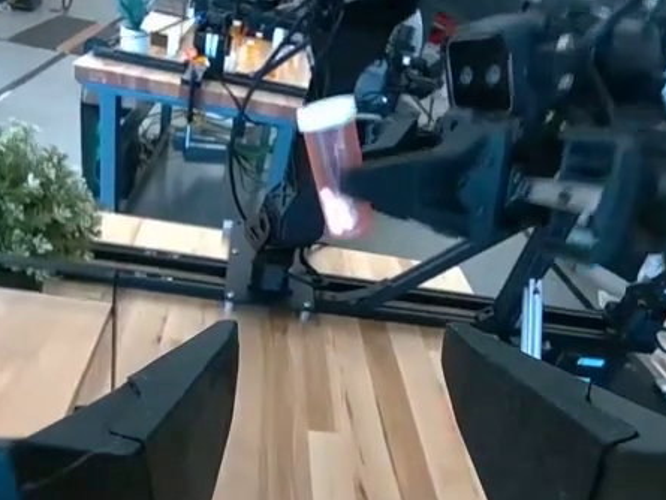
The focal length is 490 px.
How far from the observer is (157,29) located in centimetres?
177.6

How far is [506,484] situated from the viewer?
8.2 cm

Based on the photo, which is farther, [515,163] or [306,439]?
[306,439]

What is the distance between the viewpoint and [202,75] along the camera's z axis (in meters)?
1.567

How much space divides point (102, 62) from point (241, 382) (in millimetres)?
1367

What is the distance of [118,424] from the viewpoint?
2.33 inches

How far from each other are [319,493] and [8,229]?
1.321 ft

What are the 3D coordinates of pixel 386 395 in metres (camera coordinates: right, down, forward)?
(0.066, 0.182, 0.606)

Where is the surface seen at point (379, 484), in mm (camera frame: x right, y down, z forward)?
(47, 243, 498)

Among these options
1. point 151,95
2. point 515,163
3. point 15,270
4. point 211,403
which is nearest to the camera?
point 211,403

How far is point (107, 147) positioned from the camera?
1.617 meters

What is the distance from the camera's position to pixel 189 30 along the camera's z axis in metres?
1.852

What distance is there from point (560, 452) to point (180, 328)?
59.4cm

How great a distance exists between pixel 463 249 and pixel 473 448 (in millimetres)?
604

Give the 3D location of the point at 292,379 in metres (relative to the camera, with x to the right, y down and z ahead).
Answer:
(-0.050, 0.159, 0.589)

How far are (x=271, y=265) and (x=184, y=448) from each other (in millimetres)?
599

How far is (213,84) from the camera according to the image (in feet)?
5.229

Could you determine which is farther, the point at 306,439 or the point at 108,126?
the point at 108,126

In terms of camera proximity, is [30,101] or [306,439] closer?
[306,439]

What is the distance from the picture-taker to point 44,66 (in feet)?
12.104

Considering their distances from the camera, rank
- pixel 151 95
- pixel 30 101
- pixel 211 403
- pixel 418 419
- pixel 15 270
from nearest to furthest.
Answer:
pixel 211 403, pixel 15 270, pixel 418 419, pixel 151 95, pixel 30 101

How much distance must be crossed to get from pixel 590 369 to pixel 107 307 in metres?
0.755

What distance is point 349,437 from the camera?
538 mm
